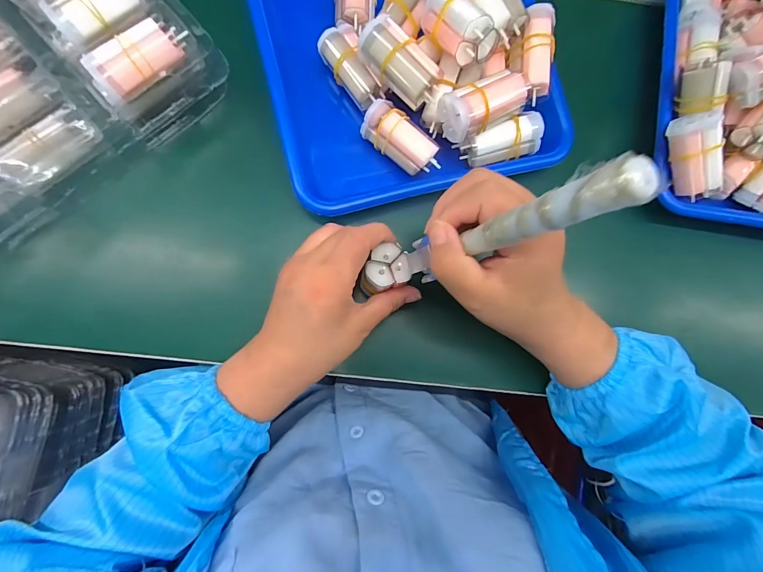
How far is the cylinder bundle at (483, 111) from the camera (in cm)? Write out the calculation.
Endpoints: (440, 127), (526, 80)
Actual size ≈ 7.7 cm
Size in the image = √((526 − 440)² + (127 − 80)²) = 98 px
Focal length ≈ 360 px
Depth = focal length × actual size / size in the image = 360 × 7.7 / 98 = 28.3 cm
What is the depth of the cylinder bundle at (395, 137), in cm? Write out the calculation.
Endpoints: (366, 110), (439, 168)
Actual size ≈ 7.9 cm
Size in the image = √((439 − 366)² + (168 − 110)²) = 93 px
Depth = focal length × actual size / size in the image = 360 × 7.9 / 93 = 30.6 cm
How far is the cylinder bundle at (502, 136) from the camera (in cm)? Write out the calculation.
Endpoints: (460, 158), (544, 125)
Actual size ≈ 7.9 cm
Size in the image = √((544 − 460)² + (158 − 125)²) = 90 px
Depth = focal length × actual size / size in the image = 360 × 7.9 / 90 = 31.6 cm
